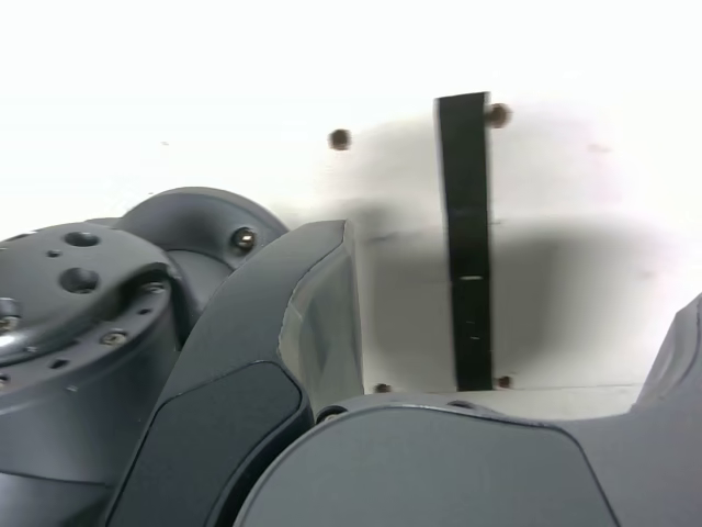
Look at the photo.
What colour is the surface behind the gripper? White
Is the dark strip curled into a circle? No, the dark strip is straight.
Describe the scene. A grey robotic gripper and part of its arm fill the lower and left parts of the view. Beyond them is a pale surface with a straight black strip and a few small brown round spots. Soft shadows fall on the surface around the strip.
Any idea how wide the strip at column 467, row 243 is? 1.9 cm.
